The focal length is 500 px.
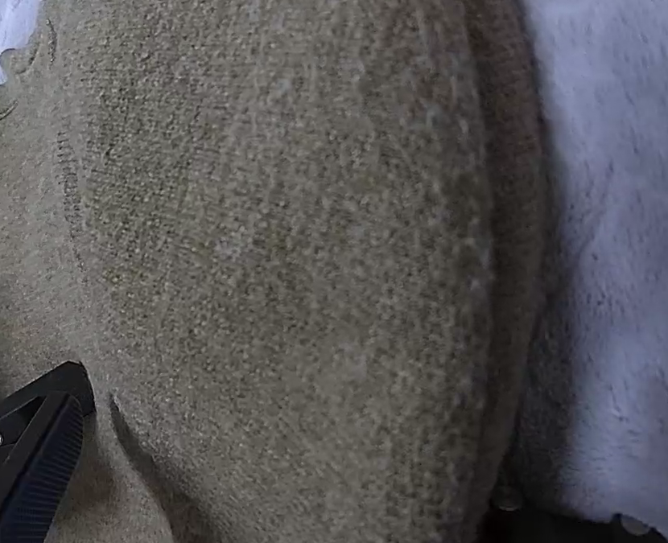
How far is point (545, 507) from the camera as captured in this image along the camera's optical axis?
0.076 m

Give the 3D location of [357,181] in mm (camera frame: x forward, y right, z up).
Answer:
(56, 3, 10)

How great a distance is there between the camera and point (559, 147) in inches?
2.51

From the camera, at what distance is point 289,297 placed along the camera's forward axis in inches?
2.47

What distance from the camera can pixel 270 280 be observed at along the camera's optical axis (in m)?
0.064

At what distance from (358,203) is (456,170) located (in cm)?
1.2

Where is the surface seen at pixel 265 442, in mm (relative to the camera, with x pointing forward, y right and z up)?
(69, -9, -25)

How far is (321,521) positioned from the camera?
6.4 centimetres

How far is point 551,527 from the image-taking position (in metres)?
0.069

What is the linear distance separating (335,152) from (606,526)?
0.246 feet

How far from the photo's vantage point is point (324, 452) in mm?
63

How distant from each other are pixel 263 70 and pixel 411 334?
0.038 m

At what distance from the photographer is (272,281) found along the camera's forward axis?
0.064 metres

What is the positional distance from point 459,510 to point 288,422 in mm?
26

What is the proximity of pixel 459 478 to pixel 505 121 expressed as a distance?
45mm

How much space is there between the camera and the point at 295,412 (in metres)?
0.065

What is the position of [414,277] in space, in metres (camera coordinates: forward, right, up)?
(0.055, 0.009, -0.001)

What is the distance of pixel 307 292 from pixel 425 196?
0.019m
